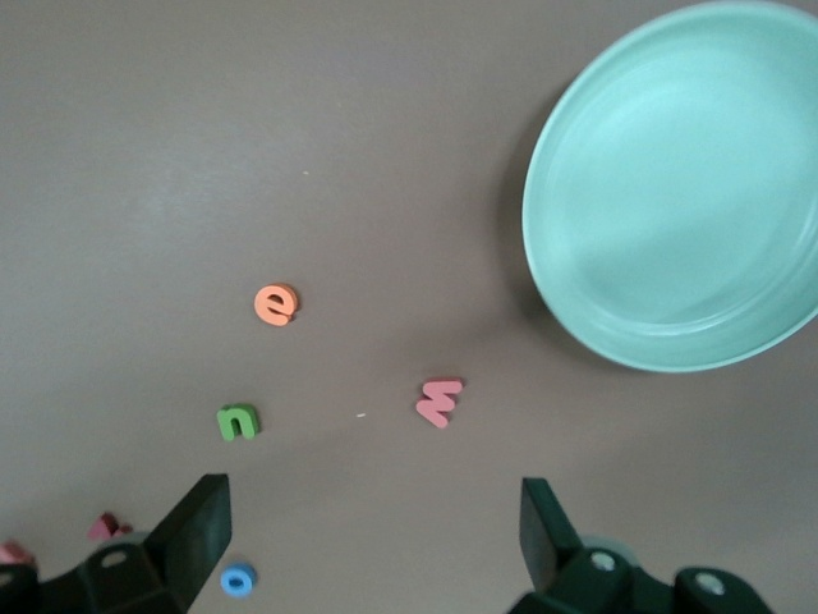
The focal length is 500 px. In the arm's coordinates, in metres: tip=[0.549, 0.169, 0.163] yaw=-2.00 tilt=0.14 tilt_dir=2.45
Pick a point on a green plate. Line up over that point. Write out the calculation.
Green plate: at (671, 201)
Going straight down, the gripper lands at: (402, 336)
Error right in the image ~ 0.161 m
Error up in the image ~ 0.086 m
Image right, in the arm's axes = (cos(yaw), sin(yaw)) = (cos(-2.00), sin(-2.00)) = (-0.416, -0.909)
Image up, in the arm's axes = (-sin(yaw), cos(yaw)) = (0.909, -0.416)
Move = error right * image right + error up * image up = 0.161 * (-0.416, -0.909) + 0.086 * (0.909, -0.416) = (0.011, -0.182) m
Goal = tip + move = (0.549, 0.169) + (0.011, -0.182) = (0.560, -0.013) m
Distance to move = sqrt(0.011**2 + (-0.182)**2) = 0.182 m
Lined up before the move (within 0.02 m)? 0.182 >= 0.02, so no
